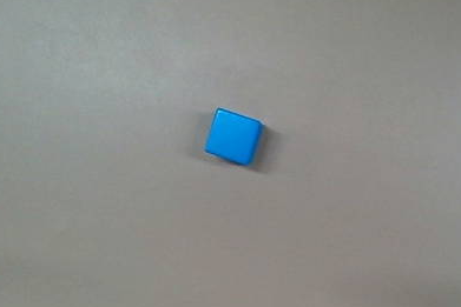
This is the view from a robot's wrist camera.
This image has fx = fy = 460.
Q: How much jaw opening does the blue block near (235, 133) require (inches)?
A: 2.1 inches
